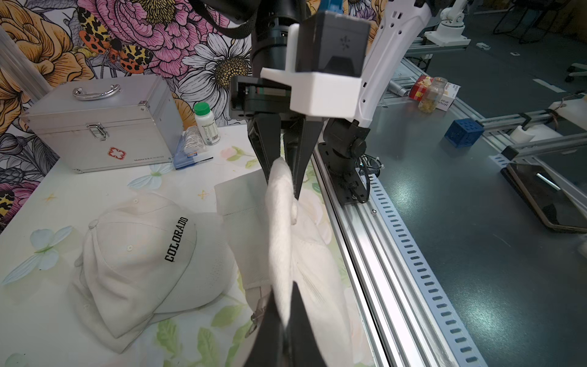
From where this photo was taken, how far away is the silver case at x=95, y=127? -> 18.3 inches
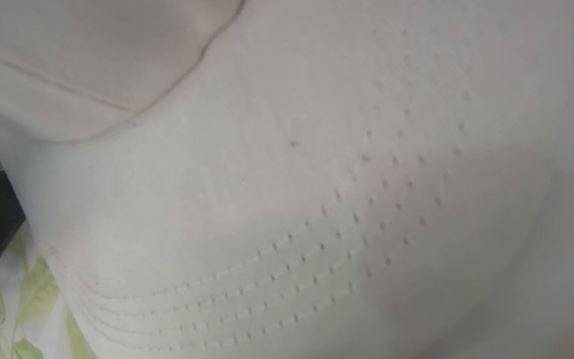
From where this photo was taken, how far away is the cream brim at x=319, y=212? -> 2.8 inches
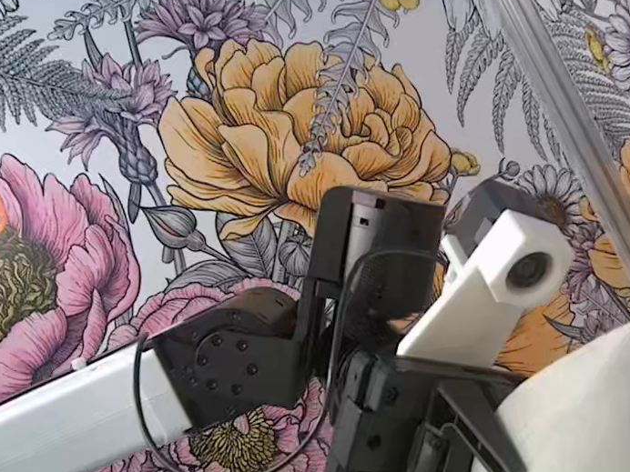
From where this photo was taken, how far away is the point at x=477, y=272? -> 9.8 inches
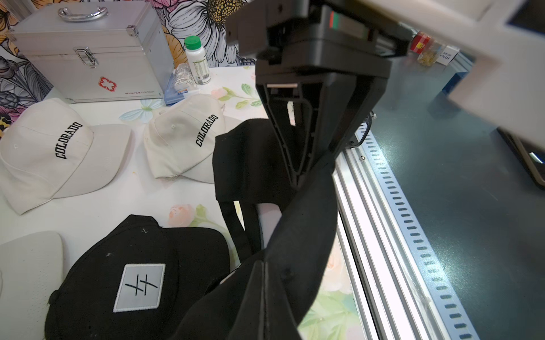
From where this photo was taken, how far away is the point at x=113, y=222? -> 13.6 inches
